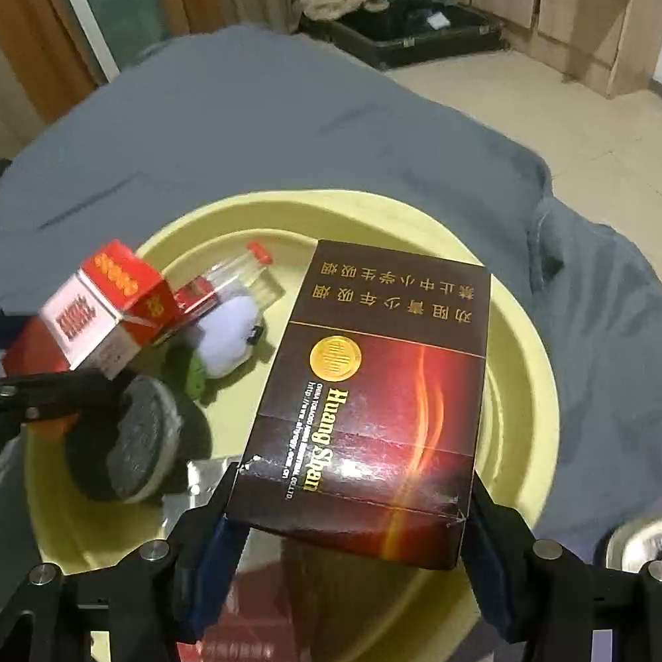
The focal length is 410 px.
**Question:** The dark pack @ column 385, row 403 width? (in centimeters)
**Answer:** Around 5.6 centimeters, I'd say.

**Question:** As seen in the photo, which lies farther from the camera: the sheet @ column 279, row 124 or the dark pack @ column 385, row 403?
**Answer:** The farther one is the sheet.

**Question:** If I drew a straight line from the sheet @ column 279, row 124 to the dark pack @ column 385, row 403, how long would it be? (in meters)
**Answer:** It comes to 0.334 meters.

